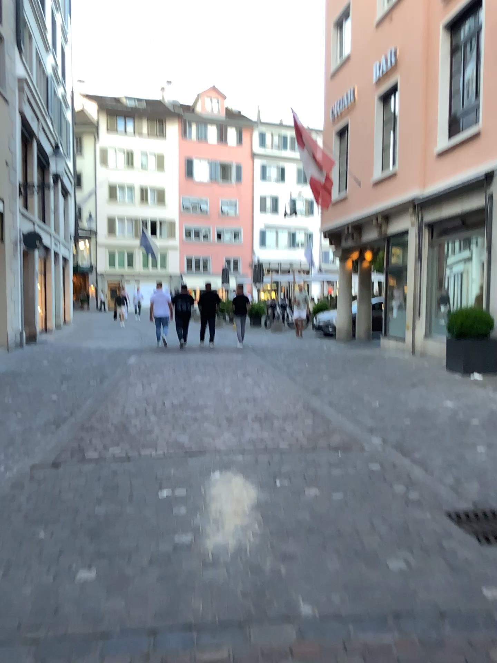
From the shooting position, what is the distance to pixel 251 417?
16.0ft

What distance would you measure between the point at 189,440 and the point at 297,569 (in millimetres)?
1906

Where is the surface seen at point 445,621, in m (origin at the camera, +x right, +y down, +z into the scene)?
(0.73, 1.10, 2.03)

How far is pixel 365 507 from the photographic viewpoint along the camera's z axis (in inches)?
129

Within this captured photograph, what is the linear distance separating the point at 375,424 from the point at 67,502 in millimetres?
2621

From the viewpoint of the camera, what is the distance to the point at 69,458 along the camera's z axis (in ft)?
13.0

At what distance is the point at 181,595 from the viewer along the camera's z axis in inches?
88.6

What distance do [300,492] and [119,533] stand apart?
3.74ft

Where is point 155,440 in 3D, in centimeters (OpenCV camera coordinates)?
(-72, 91, 430)

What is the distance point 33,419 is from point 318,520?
9.43ft

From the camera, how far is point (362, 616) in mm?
2133

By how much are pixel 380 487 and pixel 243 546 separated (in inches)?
45.3

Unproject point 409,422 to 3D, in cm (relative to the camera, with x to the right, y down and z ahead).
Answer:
(140, 85, 475)

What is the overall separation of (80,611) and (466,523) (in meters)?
2.00

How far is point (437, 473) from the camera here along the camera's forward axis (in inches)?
143

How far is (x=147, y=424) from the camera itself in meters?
4.66

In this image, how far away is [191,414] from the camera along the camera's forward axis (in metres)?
4.93

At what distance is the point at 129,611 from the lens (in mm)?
2168
